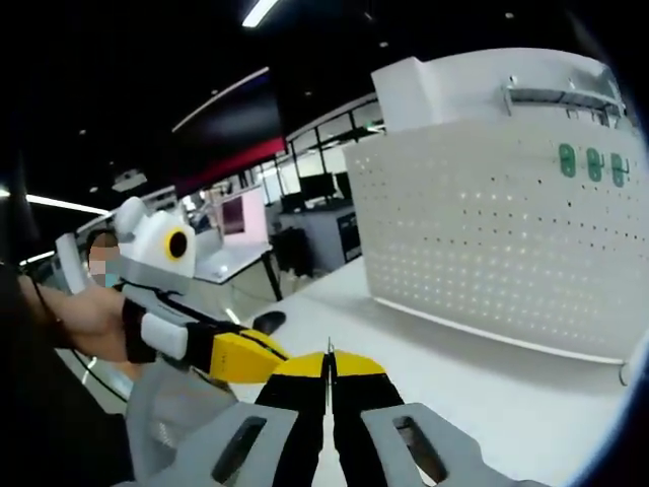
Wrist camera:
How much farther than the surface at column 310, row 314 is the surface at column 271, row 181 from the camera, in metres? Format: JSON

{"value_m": 5.07}

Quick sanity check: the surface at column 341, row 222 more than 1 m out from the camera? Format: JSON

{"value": true}

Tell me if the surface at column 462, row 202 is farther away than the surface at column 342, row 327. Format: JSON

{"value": false}

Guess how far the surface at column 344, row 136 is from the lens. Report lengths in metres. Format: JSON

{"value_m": 3.95}

